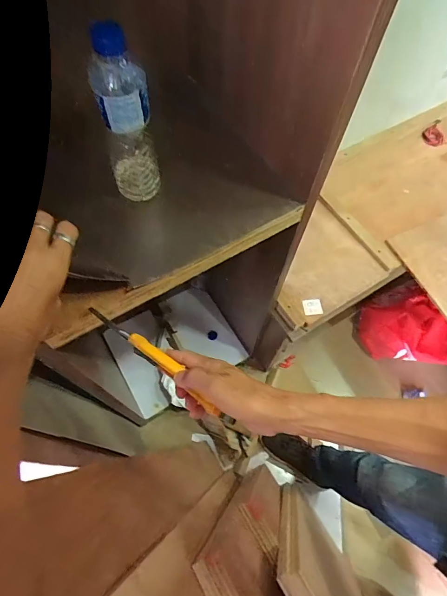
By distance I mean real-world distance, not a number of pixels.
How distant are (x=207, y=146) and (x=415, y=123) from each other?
2.979ft

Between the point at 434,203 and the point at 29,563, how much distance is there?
1.286 metres

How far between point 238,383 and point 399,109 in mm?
1464

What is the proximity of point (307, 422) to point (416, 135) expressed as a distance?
124.1 cm

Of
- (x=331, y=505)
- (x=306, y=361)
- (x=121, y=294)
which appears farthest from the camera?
(x=306, y=361)

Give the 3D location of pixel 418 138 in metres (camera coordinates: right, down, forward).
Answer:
(0.667, -0.544, 1.219)

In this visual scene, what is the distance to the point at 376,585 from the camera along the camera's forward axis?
3.509 feet

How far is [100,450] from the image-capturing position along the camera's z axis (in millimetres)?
652

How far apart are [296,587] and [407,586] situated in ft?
2.717

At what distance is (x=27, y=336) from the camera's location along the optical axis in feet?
0.947

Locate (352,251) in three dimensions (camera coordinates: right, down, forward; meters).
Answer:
(0.373, -0.135, 1.029)

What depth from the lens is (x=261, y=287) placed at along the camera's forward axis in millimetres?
1009

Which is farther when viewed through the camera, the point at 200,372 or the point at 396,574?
the point at 396,574

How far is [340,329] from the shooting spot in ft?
4.483

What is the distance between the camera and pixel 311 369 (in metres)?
1.328

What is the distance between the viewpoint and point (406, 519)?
631 mm

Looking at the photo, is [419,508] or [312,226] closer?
[419,508]

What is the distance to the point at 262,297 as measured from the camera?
103.2cm

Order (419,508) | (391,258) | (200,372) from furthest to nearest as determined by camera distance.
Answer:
(391,258)
(419,508)
(200,372)

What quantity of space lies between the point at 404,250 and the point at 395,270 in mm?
78

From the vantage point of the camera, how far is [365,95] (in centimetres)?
125.2

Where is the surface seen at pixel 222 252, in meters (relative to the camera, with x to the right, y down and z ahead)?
(-0.001, -0.064, 0.507)
